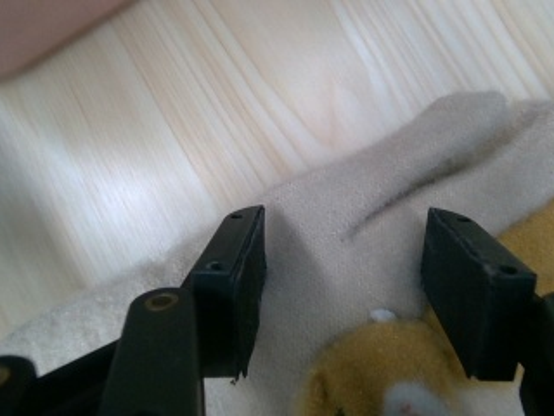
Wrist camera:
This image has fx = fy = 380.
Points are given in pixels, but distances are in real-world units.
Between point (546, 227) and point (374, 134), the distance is 6.3 cm.
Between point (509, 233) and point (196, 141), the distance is 10.8 cm.
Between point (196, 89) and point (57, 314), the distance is 8.7 cm.
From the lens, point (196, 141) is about 14.1 cm away.
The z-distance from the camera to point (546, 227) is 9.8 cm.
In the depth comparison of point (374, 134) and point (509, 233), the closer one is point (509, 233).
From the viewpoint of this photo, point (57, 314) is 10.7 cm away.
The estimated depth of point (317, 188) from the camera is 11.0 cm.
